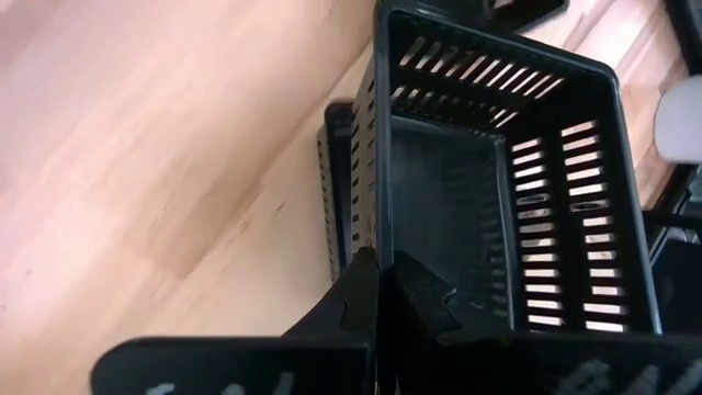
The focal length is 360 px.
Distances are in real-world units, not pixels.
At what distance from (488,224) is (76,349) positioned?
22.7 cm

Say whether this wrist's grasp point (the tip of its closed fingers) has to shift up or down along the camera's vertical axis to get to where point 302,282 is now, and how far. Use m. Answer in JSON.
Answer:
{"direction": "down", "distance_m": 0.037}

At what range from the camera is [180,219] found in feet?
0.66

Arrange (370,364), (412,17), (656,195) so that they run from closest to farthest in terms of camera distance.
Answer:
(370,364) < (412,17) < (656,195)

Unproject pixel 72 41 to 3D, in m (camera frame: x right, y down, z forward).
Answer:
(-0.131, -0.075, 0.167)

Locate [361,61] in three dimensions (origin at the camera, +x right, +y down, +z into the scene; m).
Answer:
(0.009, -0.090, 0.232)

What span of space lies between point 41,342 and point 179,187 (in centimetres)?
10.4

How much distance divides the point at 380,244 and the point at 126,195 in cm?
15.7

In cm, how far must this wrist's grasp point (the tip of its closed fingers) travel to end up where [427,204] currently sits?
7.0

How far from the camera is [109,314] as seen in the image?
7.55 inches

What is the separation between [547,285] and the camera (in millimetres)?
163

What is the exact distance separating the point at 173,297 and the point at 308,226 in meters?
0.09

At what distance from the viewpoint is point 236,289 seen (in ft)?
0.72

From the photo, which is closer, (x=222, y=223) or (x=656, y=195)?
(x=222, y=223)

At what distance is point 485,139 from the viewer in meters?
0.19

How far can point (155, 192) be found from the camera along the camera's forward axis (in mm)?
192

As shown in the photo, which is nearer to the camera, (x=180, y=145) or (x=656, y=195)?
(x=180, y=145)

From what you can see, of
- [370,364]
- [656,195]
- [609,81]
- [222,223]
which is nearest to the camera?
[370,364]

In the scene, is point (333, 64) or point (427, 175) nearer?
point (427, 175)

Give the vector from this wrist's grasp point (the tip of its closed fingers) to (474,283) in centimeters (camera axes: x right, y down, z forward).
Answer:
(5.0, 2.2, 6.0)

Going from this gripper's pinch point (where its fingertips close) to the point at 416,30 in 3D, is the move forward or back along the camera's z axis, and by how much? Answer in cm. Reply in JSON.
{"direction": "forward", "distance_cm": 2.0}

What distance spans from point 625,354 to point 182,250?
0.21 m

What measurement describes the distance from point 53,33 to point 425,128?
182mm

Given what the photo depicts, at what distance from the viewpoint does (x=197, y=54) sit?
0.626 ft

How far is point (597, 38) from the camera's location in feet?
1.07

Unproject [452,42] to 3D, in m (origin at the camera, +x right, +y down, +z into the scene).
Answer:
(0.040, -0.060, 0.135)

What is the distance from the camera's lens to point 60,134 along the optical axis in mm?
171
